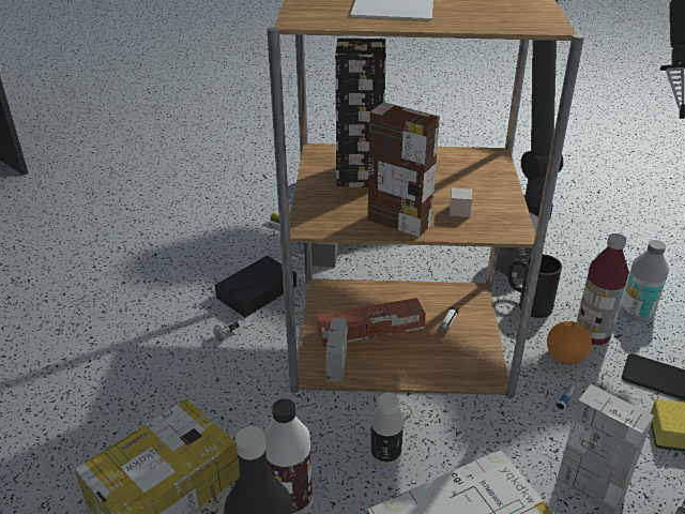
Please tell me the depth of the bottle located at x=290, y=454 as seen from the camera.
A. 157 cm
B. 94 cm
B. 94 cm
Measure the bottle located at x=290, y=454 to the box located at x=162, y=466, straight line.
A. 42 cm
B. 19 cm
B. 19 cm
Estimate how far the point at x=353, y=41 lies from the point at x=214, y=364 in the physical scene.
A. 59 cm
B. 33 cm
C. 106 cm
A. 59 cm
